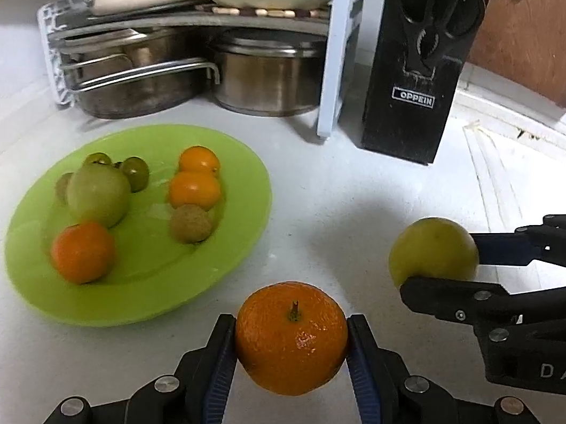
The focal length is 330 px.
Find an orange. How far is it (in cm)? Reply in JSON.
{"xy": [290, 328], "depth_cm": 9.7}
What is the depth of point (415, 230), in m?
0.158
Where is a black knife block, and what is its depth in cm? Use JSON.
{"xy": [432, 15], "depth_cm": 20.6}
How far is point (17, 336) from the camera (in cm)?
15.4
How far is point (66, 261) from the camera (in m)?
0.162
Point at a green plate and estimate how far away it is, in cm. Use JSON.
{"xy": [156, 273], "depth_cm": 19.5}
